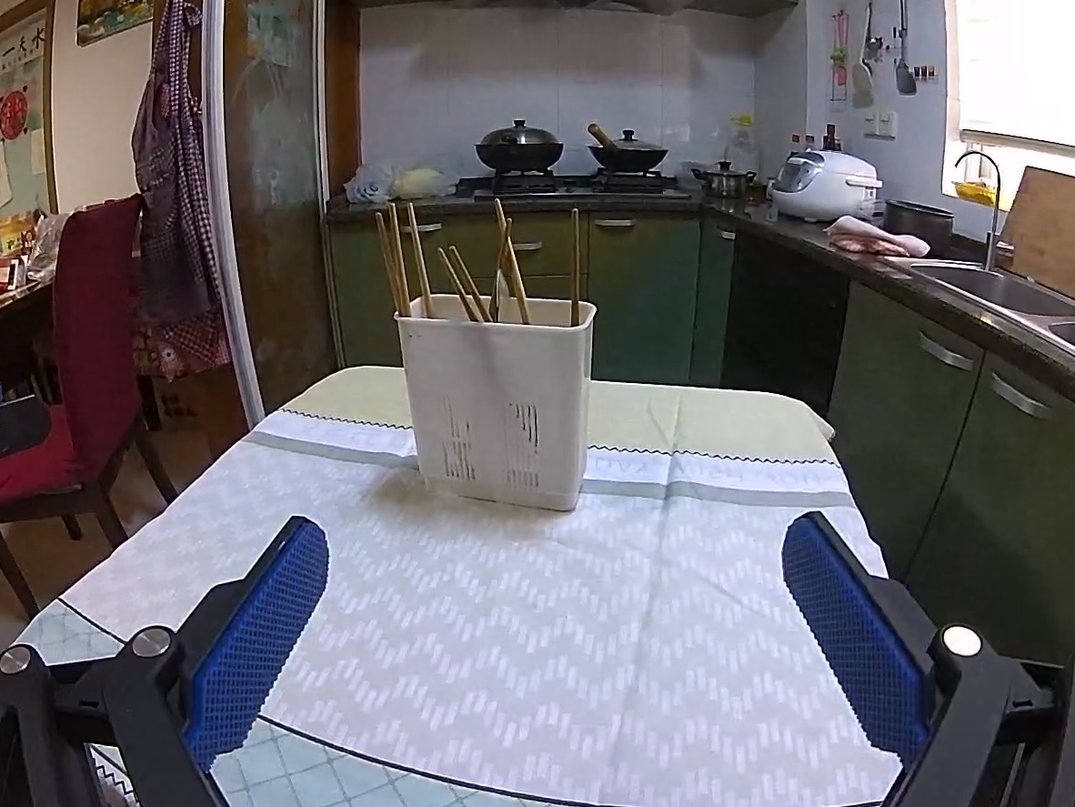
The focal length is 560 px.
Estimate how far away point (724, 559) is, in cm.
37.8
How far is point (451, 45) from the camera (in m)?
2.001
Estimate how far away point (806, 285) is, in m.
1.205
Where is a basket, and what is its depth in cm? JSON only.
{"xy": [496, 395], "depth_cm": 40.4}
